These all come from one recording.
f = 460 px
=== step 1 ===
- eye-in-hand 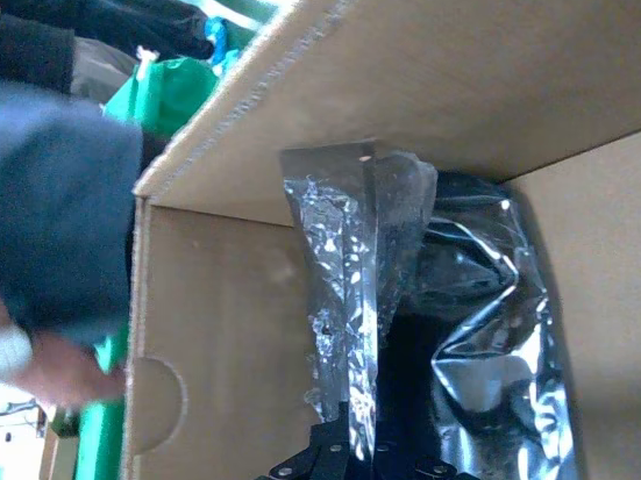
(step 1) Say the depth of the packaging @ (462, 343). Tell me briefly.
Roughly 223 mm from the viewpoint.
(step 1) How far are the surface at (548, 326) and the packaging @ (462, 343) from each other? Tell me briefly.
About 40 mm apart.
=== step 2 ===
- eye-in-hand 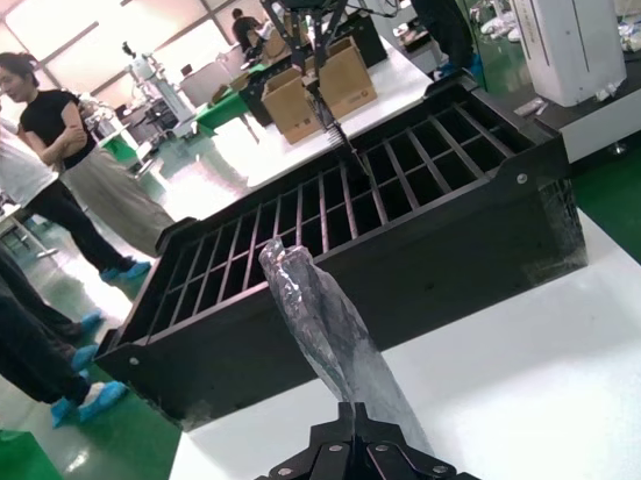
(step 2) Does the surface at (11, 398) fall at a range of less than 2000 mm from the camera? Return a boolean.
False
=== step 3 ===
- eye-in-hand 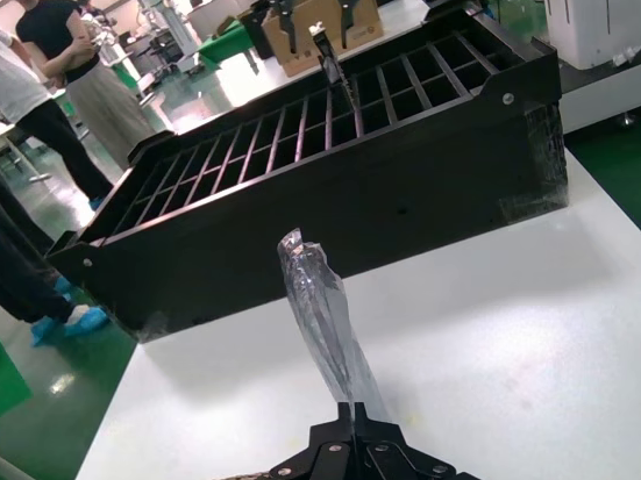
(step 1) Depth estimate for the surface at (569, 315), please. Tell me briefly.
Somewhere near 206 mm.
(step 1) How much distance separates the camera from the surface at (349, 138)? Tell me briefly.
Approximately 191 mm.
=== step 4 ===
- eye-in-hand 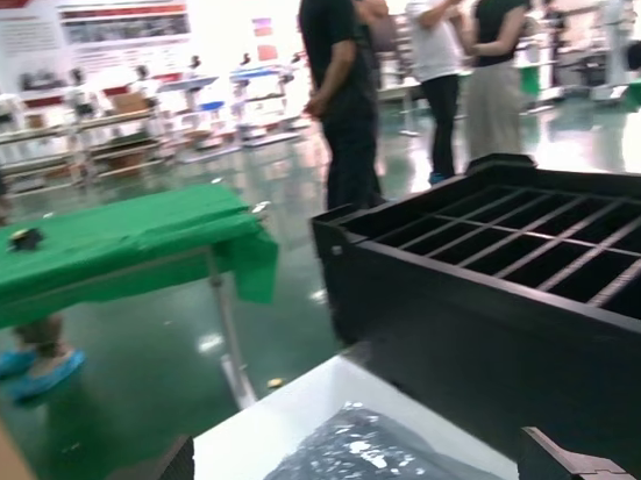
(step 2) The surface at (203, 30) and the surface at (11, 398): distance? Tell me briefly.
My estimate is 6158 mm.
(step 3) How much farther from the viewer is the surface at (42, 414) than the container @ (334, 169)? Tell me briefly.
About 1392 mm.
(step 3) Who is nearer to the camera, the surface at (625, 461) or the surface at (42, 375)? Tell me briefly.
The surface at (625, 461), I think.
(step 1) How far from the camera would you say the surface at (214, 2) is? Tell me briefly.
Its depth is about 2740 mm.
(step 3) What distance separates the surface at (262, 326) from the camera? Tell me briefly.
The depth is 539 mm.
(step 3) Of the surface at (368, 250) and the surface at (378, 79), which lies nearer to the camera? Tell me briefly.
Going with the surface at (368, 250).
